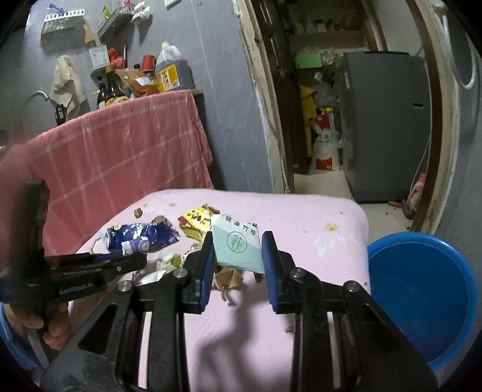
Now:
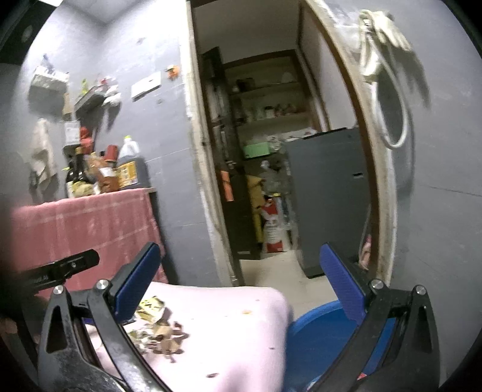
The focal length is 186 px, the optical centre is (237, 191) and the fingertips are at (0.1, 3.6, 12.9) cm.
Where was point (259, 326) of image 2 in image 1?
[352, 248]
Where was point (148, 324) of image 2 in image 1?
[196, 244]
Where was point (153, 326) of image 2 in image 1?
[203, 247]
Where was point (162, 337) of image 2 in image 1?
[220, 268]
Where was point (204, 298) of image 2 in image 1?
[270, 206]
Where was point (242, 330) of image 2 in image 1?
[330, 253]
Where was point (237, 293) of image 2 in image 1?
[314, 201]
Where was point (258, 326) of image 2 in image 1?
[351, 248]
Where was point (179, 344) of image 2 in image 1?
[241, 276]
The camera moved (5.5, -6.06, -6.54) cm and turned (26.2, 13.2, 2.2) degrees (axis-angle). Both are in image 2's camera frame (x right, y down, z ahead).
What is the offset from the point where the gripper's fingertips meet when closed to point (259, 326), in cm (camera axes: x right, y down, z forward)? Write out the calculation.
In image 1: (352, 248)
Lens distortion: too large to triangulate
Estimated depth ~ 20.4 cm
Right of the camera ~ 3.1 cm
Down from the camera ~ 18.6 cm
From the fingertips = (right, down, depth) - fingertips = (3.1, 18.6, 20.4) - (0.1, 3.6, 12.9) = (3.0, 15.0, 7.5) cm
Would closing now pinch that exact spot? no
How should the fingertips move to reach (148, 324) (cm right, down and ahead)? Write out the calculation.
In image 1: (196, 244)
Lens distortion: too large to triangulate
Estimated depth ~ 21.1 cm
Right of the camera ~ -14.1 cm
Down from the camera ~ 21.0 cm
From the fingertips = (right, down, depth) - fingertips = (-14.1, 21.0, 21.1) - (0.1, 3.6, 12.9) = (-14.2, 17.4, 8.2) cm
Would closing now pinch that exact spot? no
